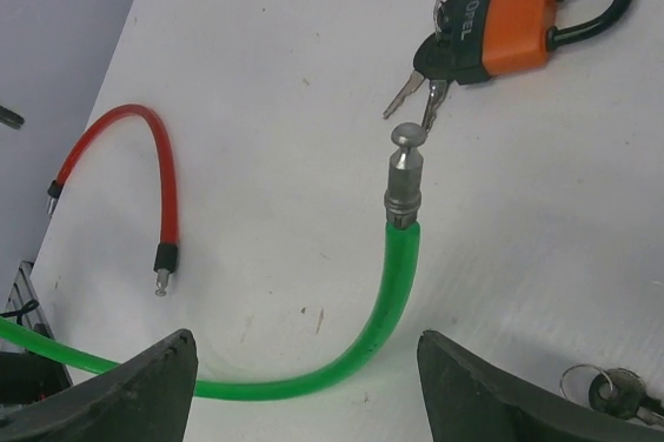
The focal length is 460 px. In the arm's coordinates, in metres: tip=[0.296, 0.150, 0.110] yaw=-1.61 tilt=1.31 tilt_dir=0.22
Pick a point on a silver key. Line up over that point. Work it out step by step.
Silver key: pixel (417, 79)
Where the gripper would land: (446, 369)
Offset right in the picture ≈ 0.001 m
Offset up in the picture ≈ 0.164 m
Picture right, in the arm's axes = (cos(yaw), sin(yaw)) = (cos(-1.61), sin(-1.61)) = (-0.039, -0.999)
Picture up, in the arm's axes = (-sin(yaw), cos(yaw)) = (0.999, -0.039)
Move = offset right * picture right + offset up * picture up = 0.001 * (-0.039, -0.999) + 0.164 * (0.999, -0.039) = (0.164, -0.007) m
Goal = tip + move = (0.296, 0.150) + (0.164, -0.007) = (0.460, 0.143) m
Length of the move = sqrt(0.164^2 + (-0.007)^2) = 0.164 m
Already lined up (within 0.02 m)? 0.164 >= 0.02, so no
